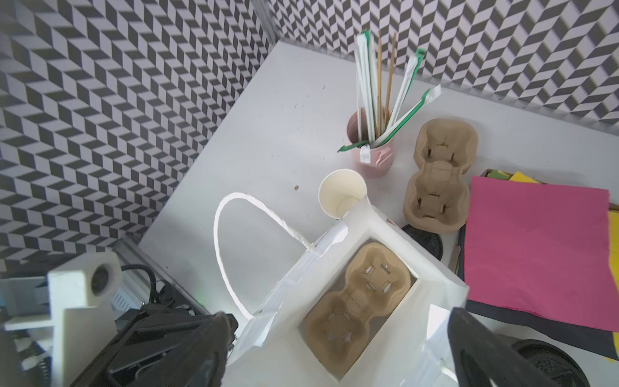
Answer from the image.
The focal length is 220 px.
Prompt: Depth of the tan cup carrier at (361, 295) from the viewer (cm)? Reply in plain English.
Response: The distance between the lens and the tan cup carrier at (361, 295) is 40.0 cm.

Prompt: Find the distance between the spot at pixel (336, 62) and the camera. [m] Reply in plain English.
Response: Seen from the camera, the spot at pixel (336, 62) lies at a depth of 0.628 m.

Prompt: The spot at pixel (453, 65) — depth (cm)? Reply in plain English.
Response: The z-distance from the camera to the spot at pixel (453, 65) is 48.7 cm.

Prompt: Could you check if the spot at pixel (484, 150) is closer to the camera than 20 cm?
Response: No.

